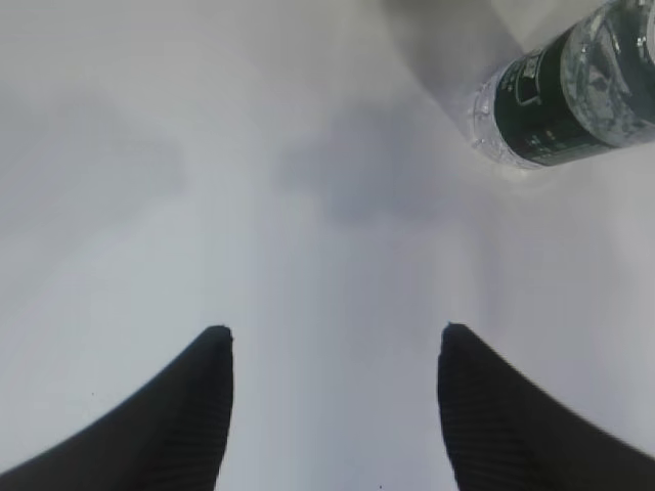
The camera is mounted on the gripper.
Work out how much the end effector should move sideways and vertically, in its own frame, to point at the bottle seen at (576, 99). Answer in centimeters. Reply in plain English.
Aligning the claw with the bottle seen at (576, 99) in the gripper's own frame takes 9.0 centimeters to the right and 5.0 centimeters up.

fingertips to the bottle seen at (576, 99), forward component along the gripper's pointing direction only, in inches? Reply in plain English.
The remaining forward travel before the fingers are even with the bottle seen at (576, 99) is 3.7 inches.

